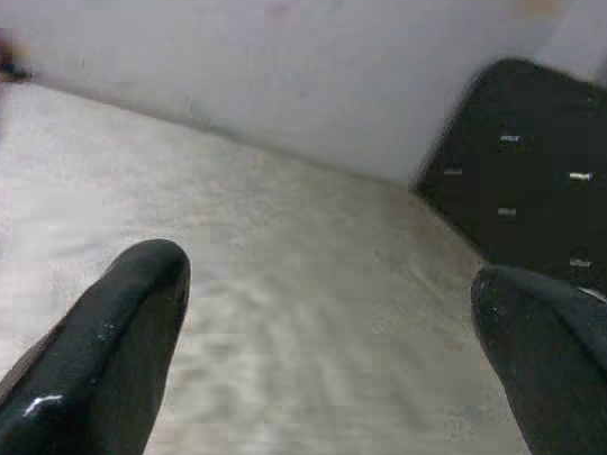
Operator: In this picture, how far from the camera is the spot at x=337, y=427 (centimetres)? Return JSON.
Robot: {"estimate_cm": 59.2}
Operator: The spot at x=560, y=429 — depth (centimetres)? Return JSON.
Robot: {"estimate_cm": 7.2}
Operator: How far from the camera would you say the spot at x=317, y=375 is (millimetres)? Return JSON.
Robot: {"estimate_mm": 660}
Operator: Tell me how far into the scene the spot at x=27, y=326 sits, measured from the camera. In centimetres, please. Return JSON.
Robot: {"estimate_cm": 54.3}
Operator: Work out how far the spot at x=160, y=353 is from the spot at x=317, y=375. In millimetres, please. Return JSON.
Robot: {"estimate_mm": 611}
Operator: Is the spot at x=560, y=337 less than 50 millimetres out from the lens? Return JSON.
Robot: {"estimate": false}
